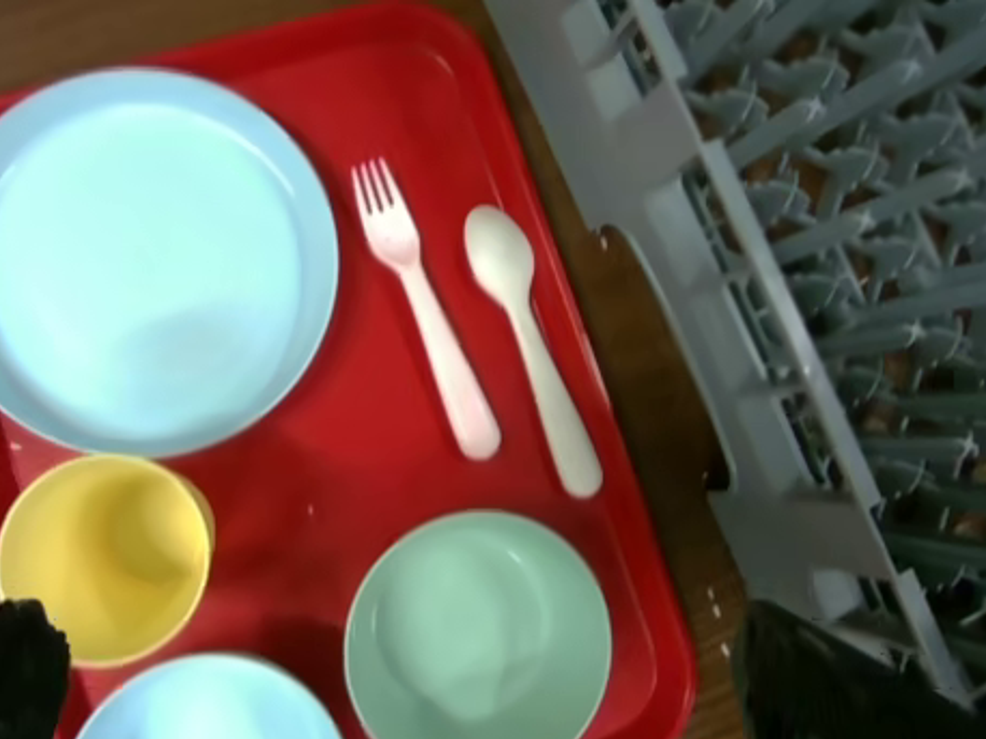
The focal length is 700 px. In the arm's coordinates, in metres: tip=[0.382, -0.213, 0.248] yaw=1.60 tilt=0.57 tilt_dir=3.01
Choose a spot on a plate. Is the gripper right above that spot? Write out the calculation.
Plate: pixel (136, 259)
Spot straight below the gripper: (343, 510)
Offset right in the image: about -0.103 m
Offset up in the image: about 0.122 m
Image right, in the arm's axes = (cos(yaw), sin(yaw)) = (cos(1.60), sin(1.60)) = (-0.029, 1.000)
Image up, in the arm's axes = (-sin(yaw), cos(yaw)) = (-1.000, -0.029)
Move = offset right * image right + offset up * image up = -0.103 * (-0.029, 1.000) + 0.122 * (-1.000, -0.029) = (-0.119, -0.107) m
Target = tip + move = (0.382, -0.213) + (-0.119, -0.107) = (0.263, -0.320) m
Distance to move = sqrt((-0.119)^2 + (-0.107)^2) = 0.160 m
Lined up (within 0.02 m)? 0.160 >= 0.02, so no
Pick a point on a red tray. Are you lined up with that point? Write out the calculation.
Red tray: pixel (291, 518)
Spot straight below the gripper: (343, 510)
Offset right in the image: about -0.025 m
Offset up in the image: about -0.004 m
Image right, in the arm's axes = (cos(yaw), sin(yaw)) = (cos(1.60), sin(1.60)) = (-0.029, 1.000)
Image up, in the arm's axes = (-sin(yaw), cos(yaw)) = (-1.000, -0.029)
Move = offset right * image right + offset up * image up = -0.025 * (-0.029, 1.000) + (-0.004) * (-1.000, -0.029) = (0.005, -0.025) m
Target = tip + move = (0.382, -0.213) + (0.005, -0.025) = (0.387, -0.238) m
Distance to move = sqrt(0.005^2 + (-0.025)^2) = 0.025 m
Lined up (within 0.02 m)? 0.025 >= 0.02, so no
